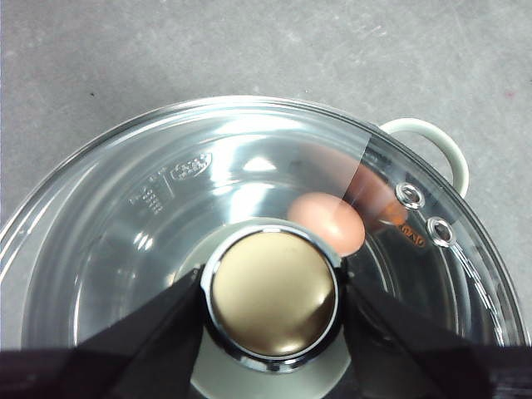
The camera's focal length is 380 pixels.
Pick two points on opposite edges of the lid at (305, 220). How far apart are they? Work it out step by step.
True size: about 22.1 cm
Opposite edges: (8, 223), (477, 219)
Size in the image = sqrt((477 - 8)^2 + (223 - 219)^2) = 469 px
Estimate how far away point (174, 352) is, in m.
0.09
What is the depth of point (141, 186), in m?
0.20
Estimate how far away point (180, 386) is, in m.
0.10
